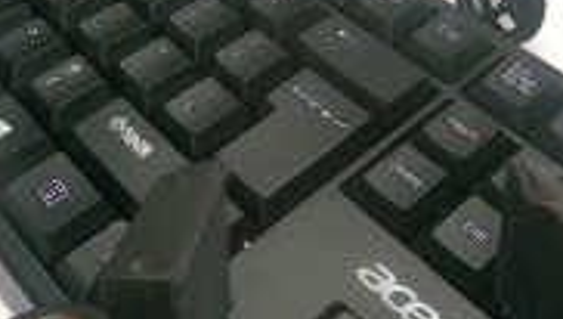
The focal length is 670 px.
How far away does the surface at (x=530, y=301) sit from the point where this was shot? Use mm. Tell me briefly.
Depth: 88 mm.

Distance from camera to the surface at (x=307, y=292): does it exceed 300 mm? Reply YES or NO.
NO

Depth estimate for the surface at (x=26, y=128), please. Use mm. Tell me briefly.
It's 155 mm away.

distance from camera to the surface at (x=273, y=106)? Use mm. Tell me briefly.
The camera is 156 mm from the surface at (x=273, y=106).

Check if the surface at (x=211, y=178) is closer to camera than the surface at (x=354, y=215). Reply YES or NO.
YES

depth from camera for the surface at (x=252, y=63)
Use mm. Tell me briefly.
Looks like 164 mm.

